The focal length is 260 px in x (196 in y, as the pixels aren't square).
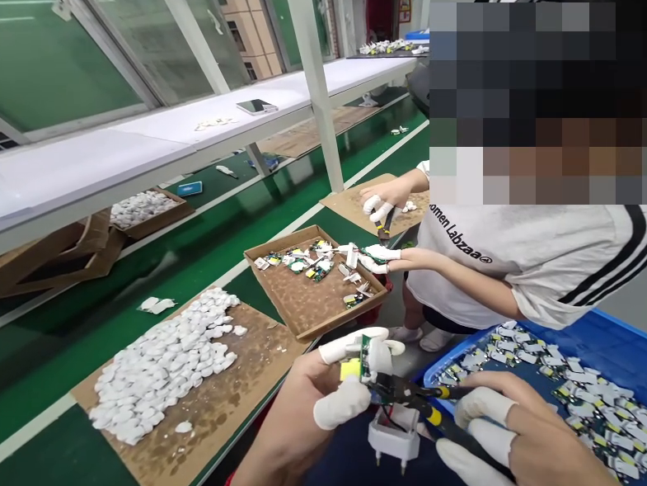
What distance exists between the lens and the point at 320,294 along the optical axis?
727mm

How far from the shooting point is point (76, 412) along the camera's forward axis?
0.631 m

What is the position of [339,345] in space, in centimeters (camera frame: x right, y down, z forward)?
(1.4, 10.9, 21.3)

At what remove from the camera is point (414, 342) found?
1289mm

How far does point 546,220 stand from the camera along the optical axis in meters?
0.300

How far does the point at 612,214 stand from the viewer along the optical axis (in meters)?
0.248

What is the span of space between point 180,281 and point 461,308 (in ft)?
2.737

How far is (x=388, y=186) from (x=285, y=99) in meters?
0.558

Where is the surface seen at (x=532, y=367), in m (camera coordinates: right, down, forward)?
(0.682, 0.540, 0.788)

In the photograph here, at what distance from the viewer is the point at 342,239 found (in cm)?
103.2

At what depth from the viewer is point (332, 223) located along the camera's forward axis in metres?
1.045

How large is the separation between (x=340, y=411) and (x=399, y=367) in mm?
1239

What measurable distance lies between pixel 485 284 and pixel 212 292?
0.677 metres

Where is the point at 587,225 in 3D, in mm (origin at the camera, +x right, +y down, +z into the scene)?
(309, -27, 267)

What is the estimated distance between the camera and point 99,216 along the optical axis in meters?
0.955

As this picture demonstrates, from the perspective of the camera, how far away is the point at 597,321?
0.602 metres
